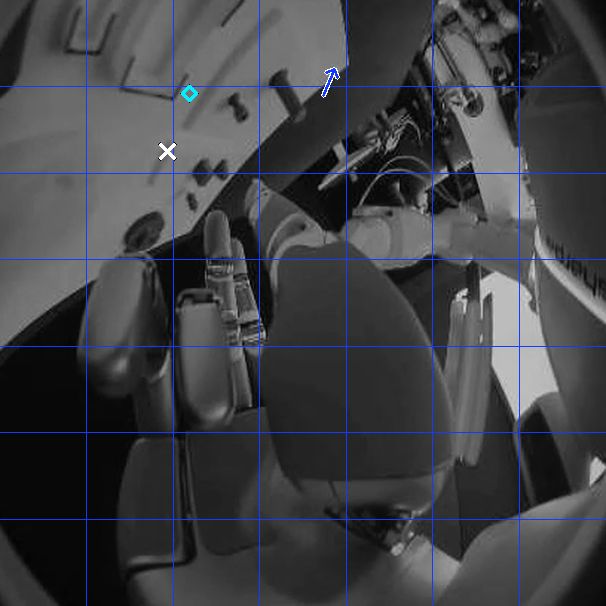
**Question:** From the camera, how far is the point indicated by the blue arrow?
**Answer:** 18.8 cm

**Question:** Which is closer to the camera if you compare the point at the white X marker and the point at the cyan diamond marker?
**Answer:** The point at the cyan diamond marker

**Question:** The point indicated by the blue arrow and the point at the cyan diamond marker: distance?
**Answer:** 19.6 cm

